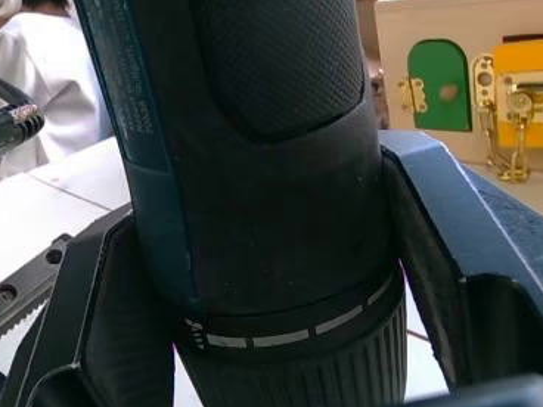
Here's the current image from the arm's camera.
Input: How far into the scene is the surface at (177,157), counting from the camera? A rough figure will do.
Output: 66 mm.
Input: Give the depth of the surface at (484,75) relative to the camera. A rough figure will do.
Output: 386 mm.
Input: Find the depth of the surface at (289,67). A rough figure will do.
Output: 65 mm.
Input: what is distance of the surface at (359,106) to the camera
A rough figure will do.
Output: 72 mm.
